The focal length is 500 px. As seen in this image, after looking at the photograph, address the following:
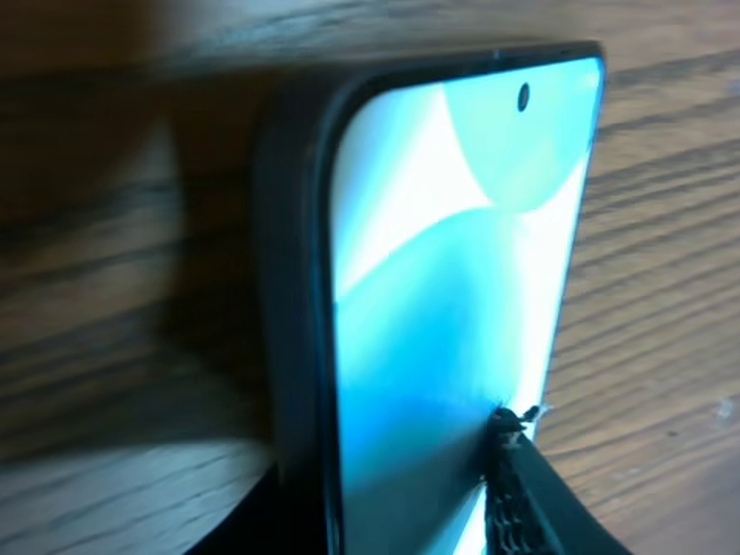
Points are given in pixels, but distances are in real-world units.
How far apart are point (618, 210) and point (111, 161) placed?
101mm

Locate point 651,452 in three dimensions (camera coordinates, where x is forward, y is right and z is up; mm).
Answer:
(175, 101, -63)

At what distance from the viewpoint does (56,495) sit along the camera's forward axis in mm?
82

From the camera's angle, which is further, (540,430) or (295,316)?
(540,430)

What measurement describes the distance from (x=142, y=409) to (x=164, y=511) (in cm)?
2.4

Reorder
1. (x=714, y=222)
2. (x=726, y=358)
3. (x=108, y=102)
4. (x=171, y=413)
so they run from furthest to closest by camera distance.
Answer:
(x=726, y=358), (x=714, y=222), (x=171, y=413), (x=108, y=102)

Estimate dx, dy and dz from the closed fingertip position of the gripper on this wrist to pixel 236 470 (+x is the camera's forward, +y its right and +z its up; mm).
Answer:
(1, -28, -3)

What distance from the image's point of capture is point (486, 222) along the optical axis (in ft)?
0.248

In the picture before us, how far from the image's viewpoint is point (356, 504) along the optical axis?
0.074m

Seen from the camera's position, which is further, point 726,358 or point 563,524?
point 726,358

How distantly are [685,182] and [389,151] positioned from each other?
0.093 metres

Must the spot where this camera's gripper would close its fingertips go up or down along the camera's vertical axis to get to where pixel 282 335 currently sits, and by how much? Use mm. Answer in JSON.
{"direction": "up", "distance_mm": 26}

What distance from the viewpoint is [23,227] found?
0.064 metres

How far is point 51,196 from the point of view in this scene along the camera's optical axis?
0.210 feet

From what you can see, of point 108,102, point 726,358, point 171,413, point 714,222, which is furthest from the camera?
point 726,358

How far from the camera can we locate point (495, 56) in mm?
74

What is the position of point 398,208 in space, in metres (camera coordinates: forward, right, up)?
(0.064, 0.004, 0.009)

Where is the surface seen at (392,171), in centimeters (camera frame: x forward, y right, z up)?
(6.2, 0.3, 1.3)

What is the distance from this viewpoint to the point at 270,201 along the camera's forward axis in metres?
0.068

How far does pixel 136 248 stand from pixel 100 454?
0.036m

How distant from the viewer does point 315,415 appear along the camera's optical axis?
0.228 ft

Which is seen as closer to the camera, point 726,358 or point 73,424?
point 73,424

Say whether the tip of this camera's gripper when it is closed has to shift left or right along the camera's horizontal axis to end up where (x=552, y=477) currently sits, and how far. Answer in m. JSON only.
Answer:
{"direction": "right", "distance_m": 0.025}

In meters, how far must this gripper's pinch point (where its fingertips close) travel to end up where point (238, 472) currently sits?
0.028

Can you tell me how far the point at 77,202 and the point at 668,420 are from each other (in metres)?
0.185

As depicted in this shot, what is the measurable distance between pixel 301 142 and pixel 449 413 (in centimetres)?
5.0

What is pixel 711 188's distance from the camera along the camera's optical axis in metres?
0.123
